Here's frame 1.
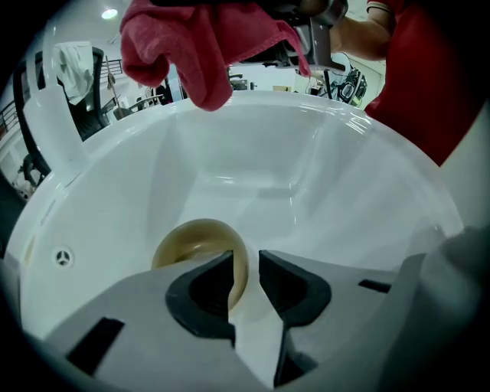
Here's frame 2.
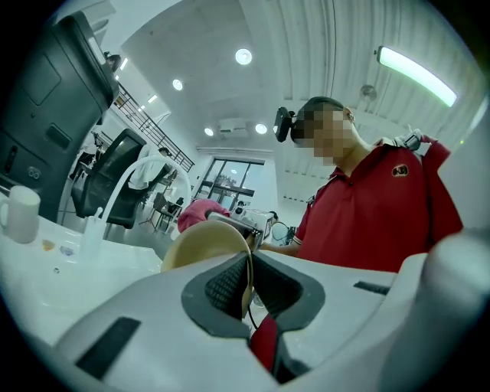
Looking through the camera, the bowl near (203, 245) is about 123 mm away.
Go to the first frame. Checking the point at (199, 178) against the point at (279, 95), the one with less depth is the point at (279, 95).
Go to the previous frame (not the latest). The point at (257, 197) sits 225 mm from the camera.
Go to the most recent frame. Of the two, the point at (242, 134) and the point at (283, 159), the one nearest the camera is the point at (283, 159).
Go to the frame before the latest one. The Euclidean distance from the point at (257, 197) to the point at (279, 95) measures 202 mm.
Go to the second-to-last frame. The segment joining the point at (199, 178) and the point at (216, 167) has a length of 47 mm.
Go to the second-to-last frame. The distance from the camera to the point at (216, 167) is 239 mm.
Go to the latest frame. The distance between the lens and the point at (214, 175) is 5247 mm.
